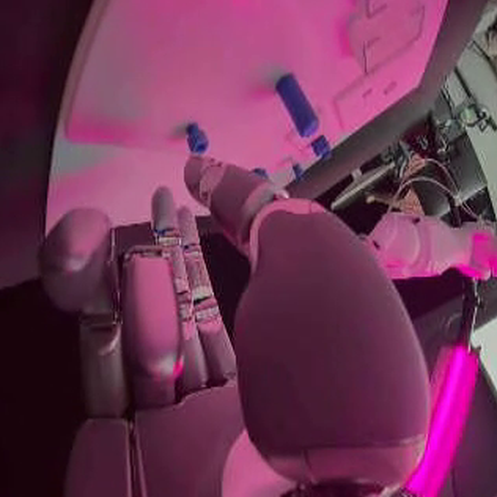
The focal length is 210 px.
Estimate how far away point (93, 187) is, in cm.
12.9
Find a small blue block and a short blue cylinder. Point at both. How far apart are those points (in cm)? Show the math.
Small blue block: at (197, 139), depth ≈ 12.8 cm
Short blue cylinder: at (304, 118), depth ≈ 12.6 cm
Difference in the image plane ≈ 7.2 cm
Depth difference = 12.8 − 12.6 = 0.2 cm
Straight-line distance = √(difference in the image plane² + depth difference²) = √(7.2² + 0.2²) = 7.2 cm
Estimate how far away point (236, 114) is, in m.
0.154
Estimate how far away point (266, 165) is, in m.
0.278
